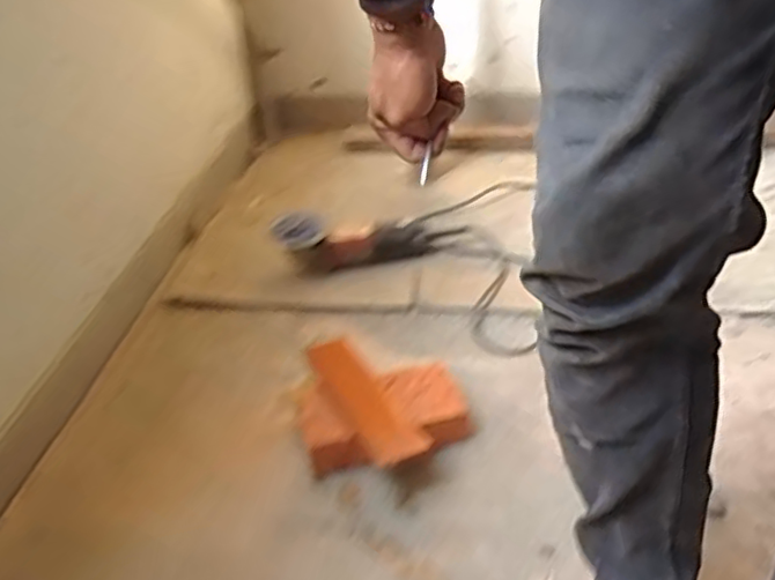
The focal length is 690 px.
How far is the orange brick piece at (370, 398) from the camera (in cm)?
84.0
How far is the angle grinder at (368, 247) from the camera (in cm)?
119.9
